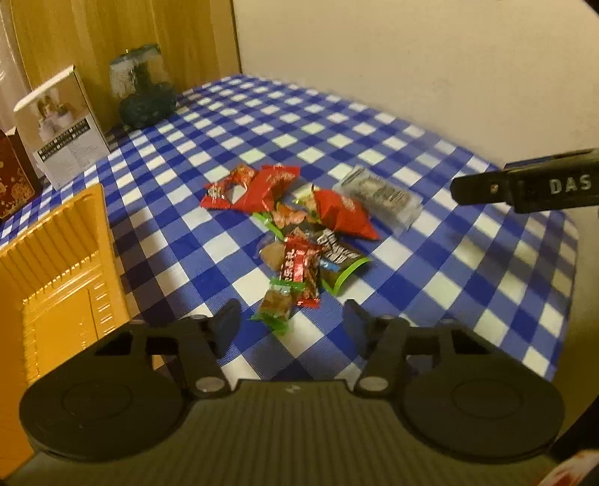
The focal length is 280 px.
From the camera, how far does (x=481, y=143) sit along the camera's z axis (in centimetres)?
32.6

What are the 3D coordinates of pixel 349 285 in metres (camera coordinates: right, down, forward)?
(0.046, 0.039, 0.222)

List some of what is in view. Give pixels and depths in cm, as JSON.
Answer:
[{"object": "orange tray", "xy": [56, 269], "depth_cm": 24.1}]

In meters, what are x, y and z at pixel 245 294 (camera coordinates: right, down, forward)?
(-0.038, 0.048, 0.223)

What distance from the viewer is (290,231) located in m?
0.24

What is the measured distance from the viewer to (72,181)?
15.32 inches

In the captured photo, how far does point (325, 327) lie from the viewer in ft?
0.65

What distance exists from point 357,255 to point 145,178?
314 millimetres

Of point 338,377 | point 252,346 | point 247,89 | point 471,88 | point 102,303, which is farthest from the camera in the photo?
point 247,89

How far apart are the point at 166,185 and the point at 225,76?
47.1 cm

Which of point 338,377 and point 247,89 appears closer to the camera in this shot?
point 338,377

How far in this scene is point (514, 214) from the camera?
257 mm

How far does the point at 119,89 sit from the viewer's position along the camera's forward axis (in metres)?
0.40

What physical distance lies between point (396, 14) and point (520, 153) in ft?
0.89

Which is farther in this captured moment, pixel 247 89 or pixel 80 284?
pixel 247 89

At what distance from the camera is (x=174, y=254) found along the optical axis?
0.849 ft

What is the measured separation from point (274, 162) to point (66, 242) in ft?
0.91

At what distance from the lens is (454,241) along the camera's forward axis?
0.790 ft
